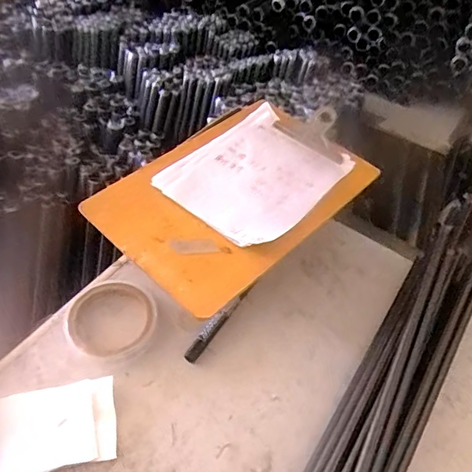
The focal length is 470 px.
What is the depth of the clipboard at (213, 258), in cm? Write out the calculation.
Edges: (171, 296), (345, 149)
Real size ≈ 24.8 cm
Apparent size = sqrt((345 - 171)^2 + (296 - 149)^2) = 228 px
Depth = focal length * real size / apparent size = 470 * 24.8 / 228 = 51.1 cm
